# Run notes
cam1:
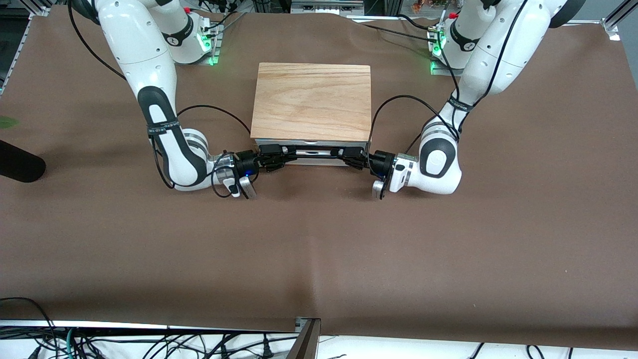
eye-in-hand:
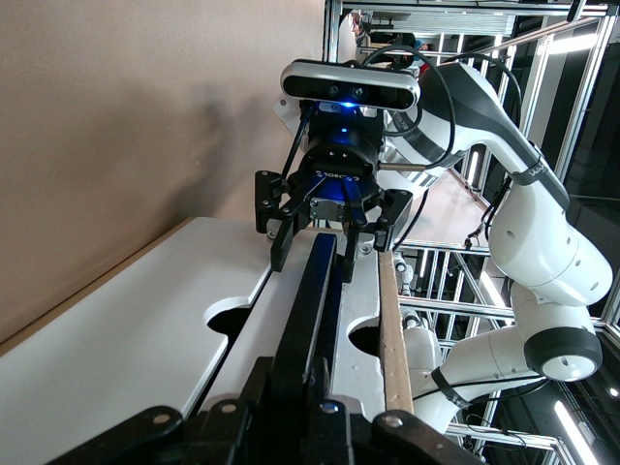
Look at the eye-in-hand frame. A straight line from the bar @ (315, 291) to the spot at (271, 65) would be 591 millimeters long.
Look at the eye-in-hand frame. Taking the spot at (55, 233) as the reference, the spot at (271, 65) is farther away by 452 millimeters.
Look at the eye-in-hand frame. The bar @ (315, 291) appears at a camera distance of 197 millimeters.
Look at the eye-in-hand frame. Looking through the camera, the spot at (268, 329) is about 215 millimeters away.
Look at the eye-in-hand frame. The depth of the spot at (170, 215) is 362 millimeters.
